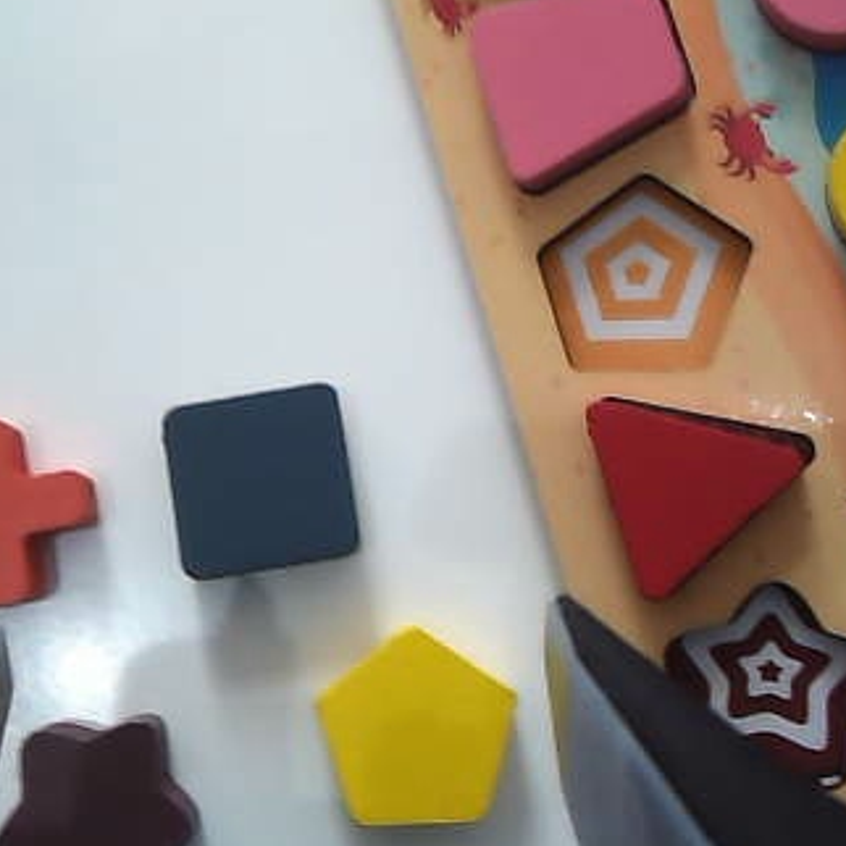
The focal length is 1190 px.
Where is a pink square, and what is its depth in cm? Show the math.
Position in the image: (581, 66)
Endpoints: (490, 107), (680, 44)
Span in the image = sqrt((680 - 490)^2 + (107 - 44)^2) = 200 px
True span: about 3.4 cm
Distance = focal length * true span / span in the image = 1190 * 3.4 / 200 = 20.2 cm
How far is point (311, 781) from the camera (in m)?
0.218
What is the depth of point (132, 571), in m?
0.225
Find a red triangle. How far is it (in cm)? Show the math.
Position in the image: (687, 476)
Endpoints: (616, 398), (737, 529)
Span in the image = sqrt((737 - 616)^2 + (529 - 398)^2) = 178 px
True span: about 3.0 cm
Distance = focal length * true span / span in the image = 1190 * 3.0 / 178 = 20.1 cm
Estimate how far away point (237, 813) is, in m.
0.218
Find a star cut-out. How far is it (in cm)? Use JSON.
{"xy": [103, 810], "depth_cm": 20.7}
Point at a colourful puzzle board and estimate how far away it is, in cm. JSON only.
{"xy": [810, 319], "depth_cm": 20.5}
